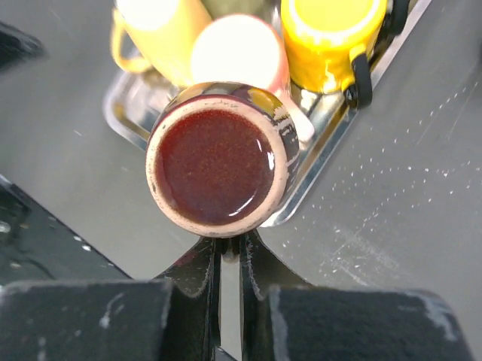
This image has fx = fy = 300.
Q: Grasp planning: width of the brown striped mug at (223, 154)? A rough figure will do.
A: 0.05 meters
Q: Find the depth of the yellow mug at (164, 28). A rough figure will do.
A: 0.24 meters
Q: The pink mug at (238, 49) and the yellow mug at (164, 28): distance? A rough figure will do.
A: 0.07 meters
